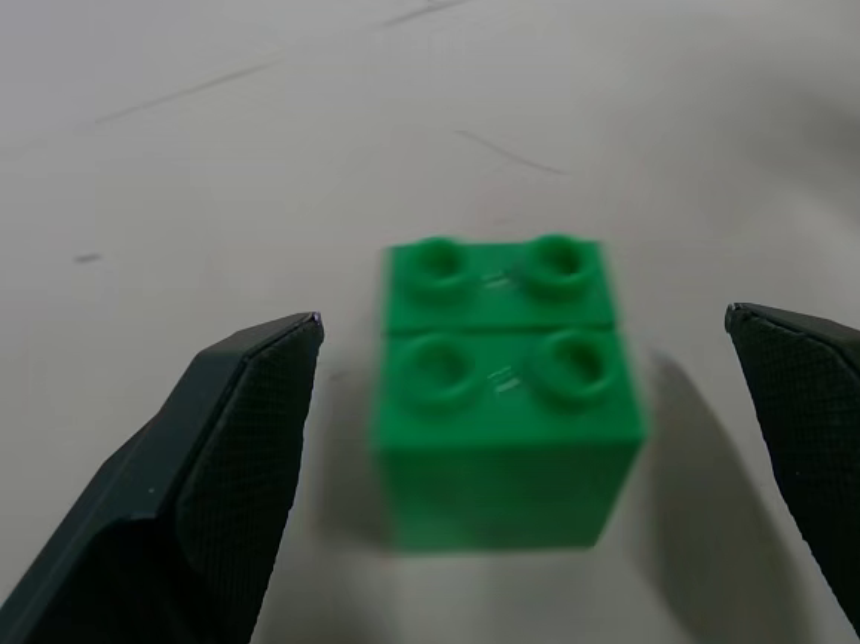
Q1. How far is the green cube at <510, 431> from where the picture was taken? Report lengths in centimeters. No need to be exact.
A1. Roughly 7 cm.

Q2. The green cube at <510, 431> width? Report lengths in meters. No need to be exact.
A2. Roughly 0.03 m.

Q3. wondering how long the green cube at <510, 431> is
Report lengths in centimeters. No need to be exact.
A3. Roughly 5 cm.

